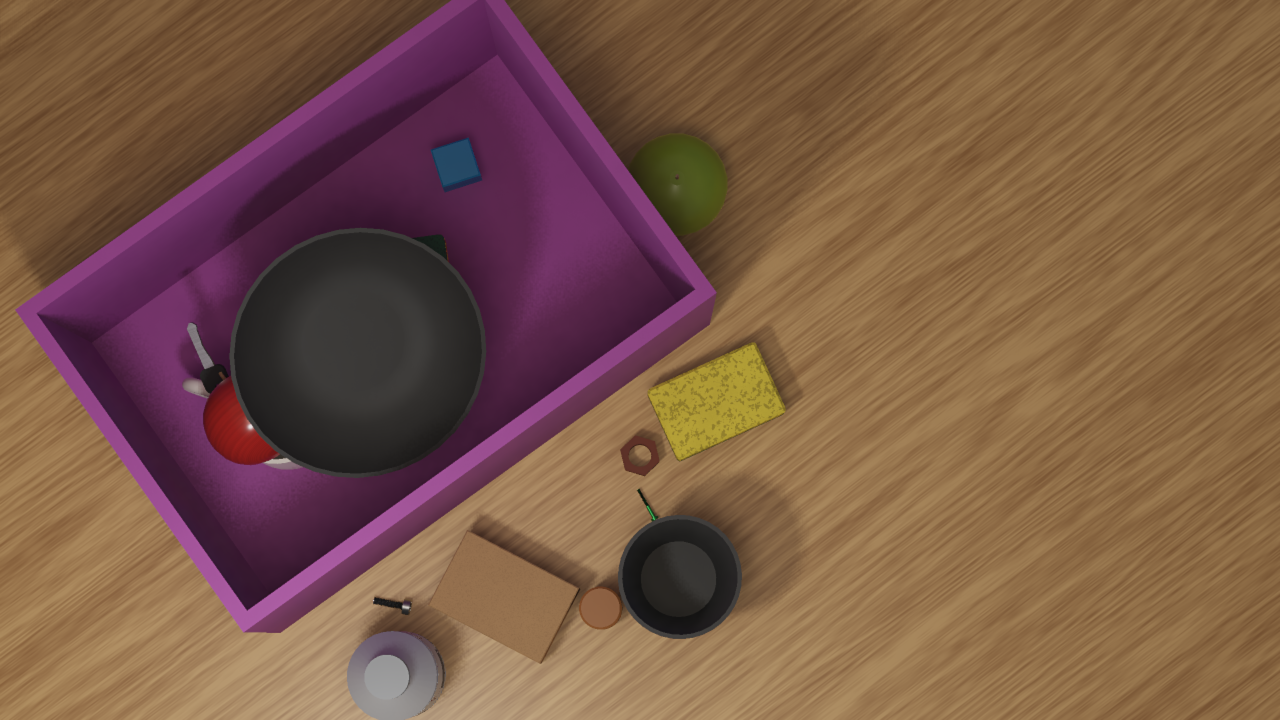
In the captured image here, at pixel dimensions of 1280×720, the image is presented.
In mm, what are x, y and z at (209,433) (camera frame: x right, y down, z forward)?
(-294, 50, 2234)

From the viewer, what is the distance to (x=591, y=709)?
2345 millimetres

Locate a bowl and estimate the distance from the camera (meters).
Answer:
[357, 352], 2.237 meters

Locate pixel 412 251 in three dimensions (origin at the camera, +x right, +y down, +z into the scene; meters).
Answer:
(-0.153, -0.073, 2.205)

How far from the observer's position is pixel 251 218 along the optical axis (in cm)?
233.4

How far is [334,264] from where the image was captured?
7.264 ft

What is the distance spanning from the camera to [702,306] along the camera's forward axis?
2.174m

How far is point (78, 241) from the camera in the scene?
7.786 feet

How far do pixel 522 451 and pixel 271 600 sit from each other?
24.4 cm

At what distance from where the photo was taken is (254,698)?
7.695 ft

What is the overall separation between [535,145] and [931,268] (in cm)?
30.1

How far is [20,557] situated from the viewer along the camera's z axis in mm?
2354

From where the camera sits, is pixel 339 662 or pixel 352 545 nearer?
pixel 352 545

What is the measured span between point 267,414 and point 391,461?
9.0cm

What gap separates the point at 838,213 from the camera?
93.49 inches

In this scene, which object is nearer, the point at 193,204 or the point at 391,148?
the point at 193,204

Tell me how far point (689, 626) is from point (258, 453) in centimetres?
32.5

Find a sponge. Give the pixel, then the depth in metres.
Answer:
(716, 401), 2.335 metres
